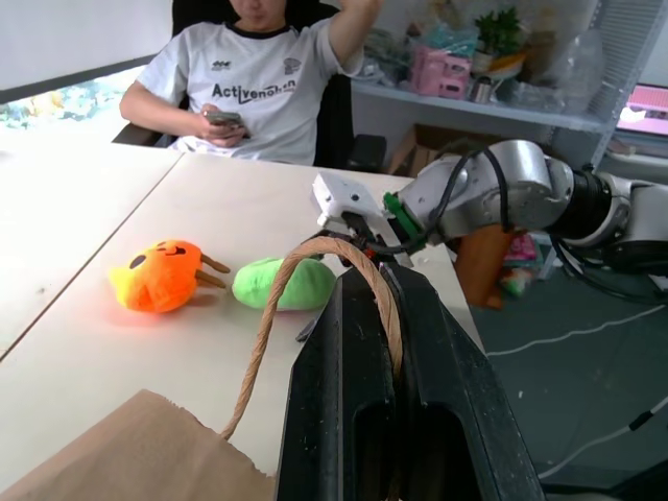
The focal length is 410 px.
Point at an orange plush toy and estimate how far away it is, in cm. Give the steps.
Location: (159, 282)
Edge pixels: (116, 297), (207, 258)
Size in the image = sqrt((207 - 116)**2 + (297 - 258)**2) = 99 px
Real size ~ 8.5 cm
Distance = focal length * real size / size in the image = 410 * 8.5 / 99 = 35.2 cm
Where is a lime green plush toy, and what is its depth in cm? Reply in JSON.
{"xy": [309, 287], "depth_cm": 34.2}
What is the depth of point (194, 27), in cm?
102.0
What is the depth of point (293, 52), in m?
1.033
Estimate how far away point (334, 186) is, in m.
0.335
